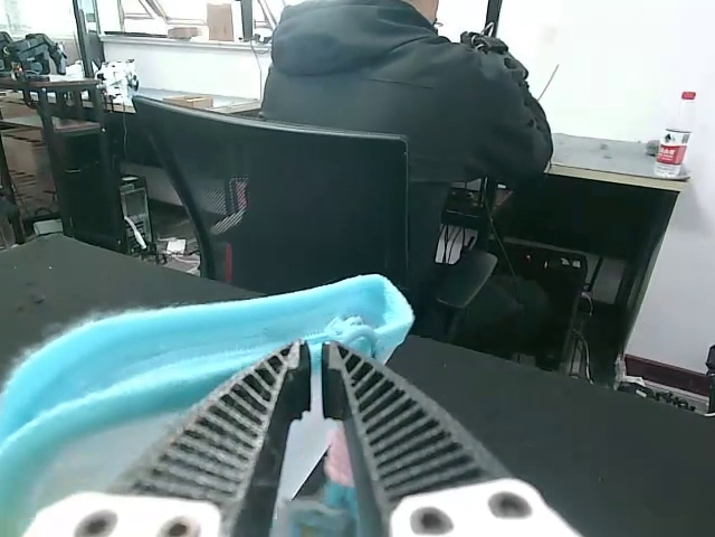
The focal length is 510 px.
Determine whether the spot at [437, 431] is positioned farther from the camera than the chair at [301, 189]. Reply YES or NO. NO
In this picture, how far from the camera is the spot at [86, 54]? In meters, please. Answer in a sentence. Seen from the camera, the spot at [86, 54] lies at a depth of 2.052 m.
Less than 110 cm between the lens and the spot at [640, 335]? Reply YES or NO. NO
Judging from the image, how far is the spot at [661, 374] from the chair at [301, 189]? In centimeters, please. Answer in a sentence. The direct distance between the spot at [661, 374] and the chair at [301, 189] works out to 130.9 cm.
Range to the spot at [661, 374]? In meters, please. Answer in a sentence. From the viewpoint of this photo, the spot at [661, 374] is 1.475 m away.
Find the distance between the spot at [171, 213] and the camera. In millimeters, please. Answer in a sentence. Looking through the camera, the spot at [171, 213] is about 2204 mm away.
